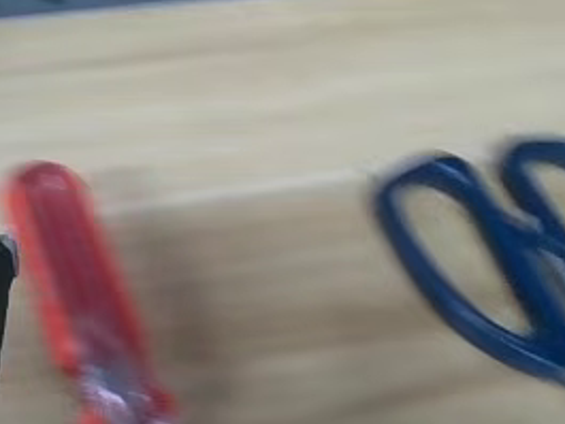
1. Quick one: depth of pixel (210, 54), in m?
0.295 m
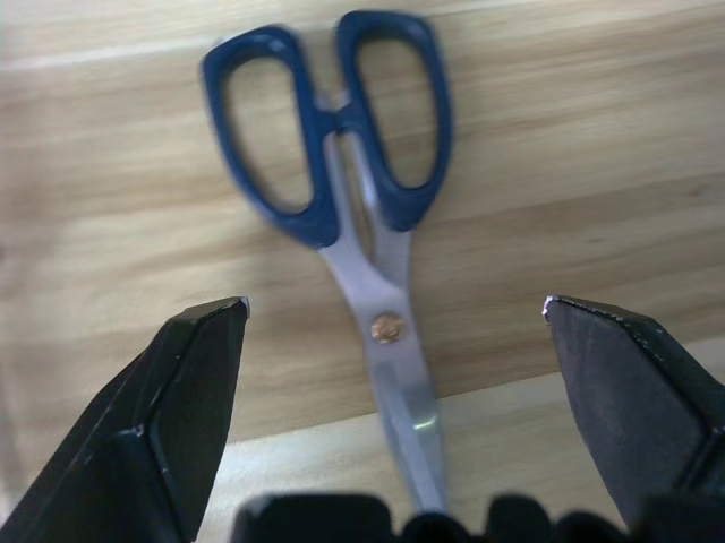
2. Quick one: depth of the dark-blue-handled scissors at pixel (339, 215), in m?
0.145 m
